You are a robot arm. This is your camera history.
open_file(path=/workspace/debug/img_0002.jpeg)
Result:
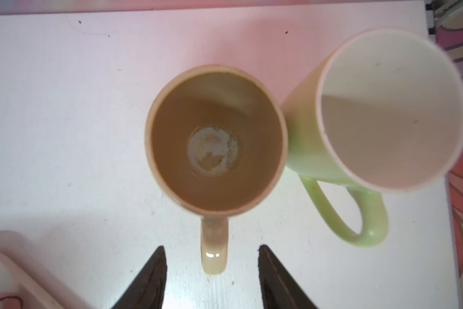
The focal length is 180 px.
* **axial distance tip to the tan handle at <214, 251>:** 1.3cm
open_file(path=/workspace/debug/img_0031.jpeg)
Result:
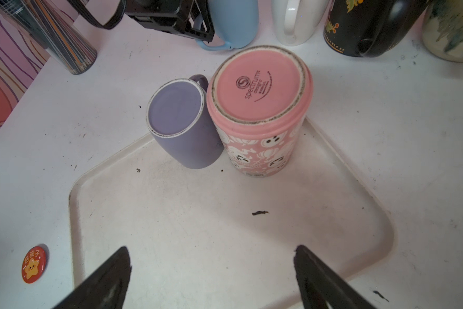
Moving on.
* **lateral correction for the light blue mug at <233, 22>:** right by 4.0cm
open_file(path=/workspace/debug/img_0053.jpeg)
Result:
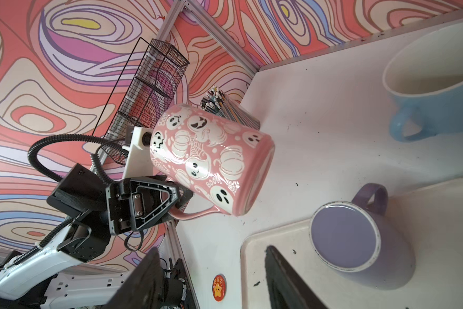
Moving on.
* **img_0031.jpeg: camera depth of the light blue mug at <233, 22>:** 26.3cm
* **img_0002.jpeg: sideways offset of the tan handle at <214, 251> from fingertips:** right by 0.4cm
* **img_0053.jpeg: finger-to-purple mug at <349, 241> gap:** 19.5cm
